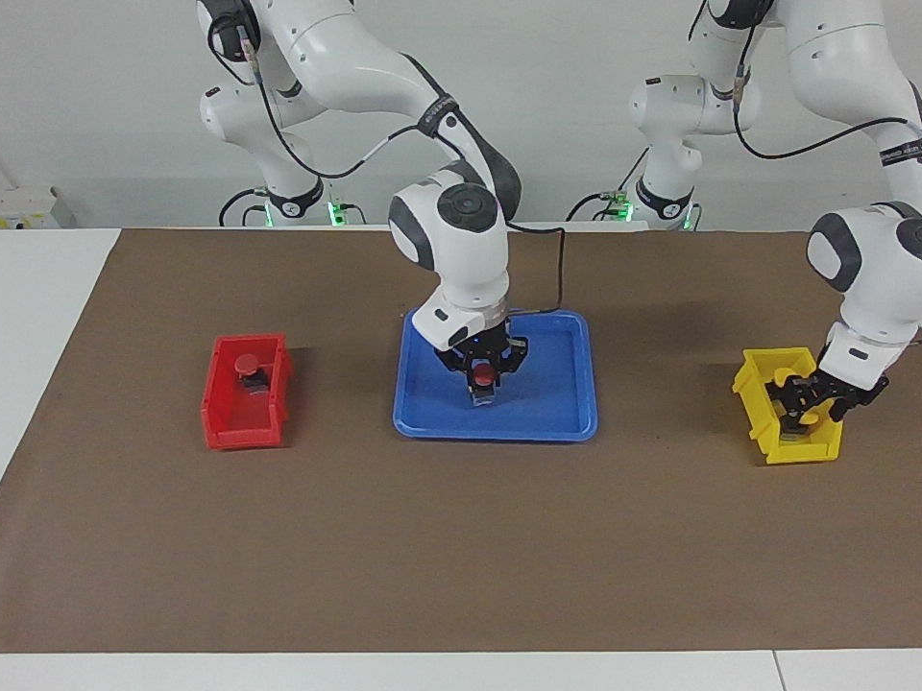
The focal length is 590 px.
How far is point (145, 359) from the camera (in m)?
1.044
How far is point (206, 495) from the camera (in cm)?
90.3
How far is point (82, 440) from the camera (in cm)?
95.0
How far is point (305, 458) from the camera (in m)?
0.943
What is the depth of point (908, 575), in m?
0.853
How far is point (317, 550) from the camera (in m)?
0.859
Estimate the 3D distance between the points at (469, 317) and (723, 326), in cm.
59.5
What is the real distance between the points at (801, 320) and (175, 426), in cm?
113.5
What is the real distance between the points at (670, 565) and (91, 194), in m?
2.001
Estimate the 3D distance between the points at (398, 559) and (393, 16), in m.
1.307
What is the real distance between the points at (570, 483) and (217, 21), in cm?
81.6
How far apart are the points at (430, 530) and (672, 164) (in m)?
0.872
